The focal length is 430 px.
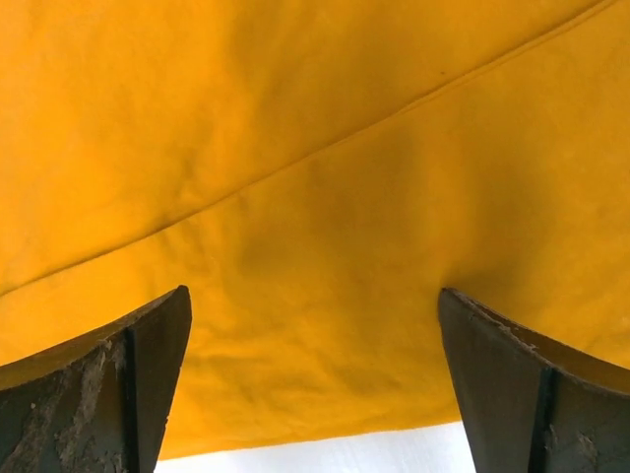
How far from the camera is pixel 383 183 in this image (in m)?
0.147

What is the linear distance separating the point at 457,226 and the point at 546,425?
75mm

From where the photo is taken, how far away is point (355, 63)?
0.140 meters

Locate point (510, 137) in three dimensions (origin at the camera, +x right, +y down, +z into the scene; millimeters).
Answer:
(61, -31, 131)

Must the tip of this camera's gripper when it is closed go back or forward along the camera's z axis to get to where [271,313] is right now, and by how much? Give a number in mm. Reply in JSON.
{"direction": "forward", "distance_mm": 25}

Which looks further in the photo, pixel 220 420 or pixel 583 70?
pixel 220 420

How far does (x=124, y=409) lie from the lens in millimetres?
99

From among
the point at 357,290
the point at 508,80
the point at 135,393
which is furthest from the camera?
the point at 357,290

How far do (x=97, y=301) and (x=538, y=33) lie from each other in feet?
0.680

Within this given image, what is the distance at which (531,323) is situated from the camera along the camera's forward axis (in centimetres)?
14.2

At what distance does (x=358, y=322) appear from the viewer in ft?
0.533

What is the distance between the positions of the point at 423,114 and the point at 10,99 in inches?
7.09

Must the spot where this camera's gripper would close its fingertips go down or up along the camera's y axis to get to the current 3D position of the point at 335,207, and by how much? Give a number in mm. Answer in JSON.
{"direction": "up", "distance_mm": 32}

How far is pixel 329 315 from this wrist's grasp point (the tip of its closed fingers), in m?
0.020

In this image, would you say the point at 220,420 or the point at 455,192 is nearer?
the point at 455,192

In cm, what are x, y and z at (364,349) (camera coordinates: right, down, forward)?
(1.9, 4.4, 16.4)

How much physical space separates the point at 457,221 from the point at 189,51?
4.51 inches

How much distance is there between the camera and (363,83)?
14.1 cm

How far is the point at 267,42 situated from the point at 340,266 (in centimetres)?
8.3

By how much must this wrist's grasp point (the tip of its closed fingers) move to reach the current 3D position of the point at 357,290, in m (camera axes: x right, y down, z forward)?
(0.016, -0.001, 0.011)

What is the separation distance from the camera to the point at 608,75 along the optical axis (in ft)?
0.389

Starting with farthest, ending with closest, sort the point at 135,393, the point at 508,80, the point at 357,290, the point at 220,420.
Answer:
1. the point at 220,420
2. the point at 357,290
3. the point at 508,80
4. the point at 135,393

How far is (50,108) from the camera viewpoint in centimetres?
18.5

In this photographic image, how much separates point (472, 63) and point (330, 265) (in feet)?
0.273

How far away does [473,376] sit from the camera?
11.5cm

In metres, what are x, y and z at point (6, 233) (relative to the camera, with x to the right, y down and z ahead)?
(-0.152, -0.002, 0.212)
